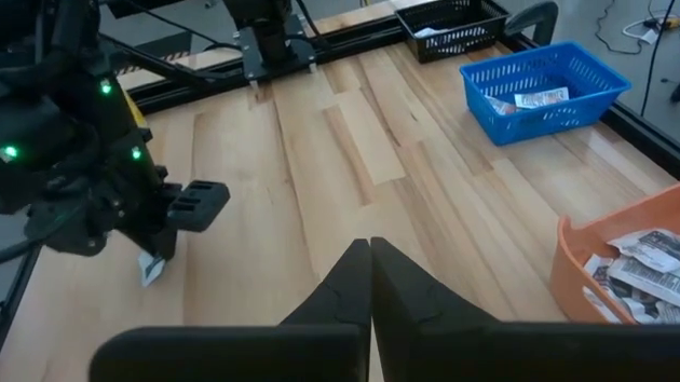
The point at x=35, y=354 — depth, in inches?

13.6 inches

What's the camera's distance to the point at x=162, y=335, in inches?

1.3 inches

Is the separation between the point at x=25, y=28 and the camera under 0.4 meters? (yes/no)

yes

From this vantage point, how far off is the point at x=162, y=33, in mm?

2846 millimeters

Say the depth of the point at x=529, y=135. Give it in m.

0.424 meters

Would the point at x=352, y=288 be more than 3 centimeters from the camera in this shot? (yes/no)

yes

